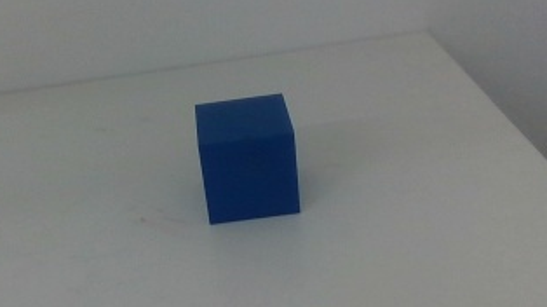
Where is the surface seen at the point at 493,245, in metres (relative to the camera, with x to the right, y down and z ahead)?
(0.108, 0.046, 0.401)

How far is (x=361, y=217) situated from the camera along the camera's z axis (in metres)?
0.43

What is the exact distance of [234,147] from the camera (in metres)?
0.41

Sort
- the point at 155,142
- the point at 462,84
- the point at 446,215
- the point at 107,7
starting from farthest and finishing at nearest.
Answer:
the point at 107,7, the point at 462,84, the point at 155,142, the point at 446,215

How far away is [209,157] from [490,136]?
0.616 ft

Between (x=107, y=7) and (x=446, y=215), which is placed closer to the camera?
(x=446, y=215)

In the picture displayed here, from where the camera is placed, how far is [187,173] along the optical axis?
19.28 inches

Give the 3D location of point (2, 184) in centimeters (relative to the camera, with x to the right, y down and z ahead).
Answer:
(-17.3, 1.9, 49.2)

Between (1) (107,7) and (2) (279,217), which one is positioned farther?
(1) (107,7)

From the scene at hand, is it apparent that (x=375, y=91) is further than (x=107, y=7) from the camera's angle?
No

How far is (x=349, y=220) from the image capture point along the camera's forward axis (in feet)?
1.41

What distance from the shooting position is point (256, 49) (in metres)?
0.64

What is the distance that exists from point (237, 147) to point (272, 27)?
248 millimetres

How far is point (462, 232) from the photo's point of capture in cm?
41.2

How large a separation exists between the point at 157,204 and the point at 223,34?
0.711 ft

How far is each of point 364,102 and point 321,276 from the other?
20.0cm

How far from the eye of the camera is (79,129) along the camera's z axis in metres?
0.56

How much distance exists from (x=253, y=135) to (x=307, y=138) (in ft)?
0.36

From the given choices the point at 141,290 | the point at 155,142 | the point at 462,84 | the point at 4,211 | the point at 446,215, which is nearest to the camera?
the point at 141,290

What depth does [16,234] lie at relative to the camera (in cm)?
44.0

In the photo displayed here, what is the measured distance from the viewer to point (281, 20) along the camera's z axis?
2.081ft

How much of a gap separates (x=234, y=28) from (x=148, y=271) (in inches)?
11.09

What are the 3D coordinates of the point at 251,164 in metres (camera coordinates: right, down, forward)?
(-0.011, 0.006, 0.417)
